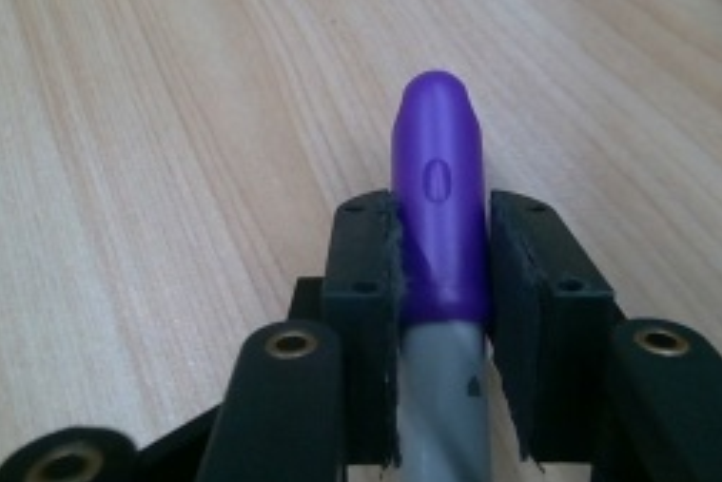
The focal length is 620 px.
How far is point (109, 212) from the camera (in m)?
0.132
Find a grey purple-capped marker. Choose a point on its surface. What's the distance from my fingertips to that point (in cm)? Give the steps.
Where the fingertips would meet: pixel (439, 236), depth: about 11.2 cm
Grey purple-capped marker: pixel (435, 138), depth: about 10.0 cm
Forward = object depth - fingertip depth = 10.0 - 11.2 = -1.2 cm
Right of the fingertips: about -0.2 cm
Down from the fingertips: about -1.6 cm
Distance = sqrt(forward^2 + right^2 + down^2) = sqrt((-1.2)^2 + (-0.2)^2 + (-1.6)^2) = 2.0 cm
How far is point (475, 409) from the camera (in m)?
0.082
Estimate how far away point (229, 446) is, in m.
0.054
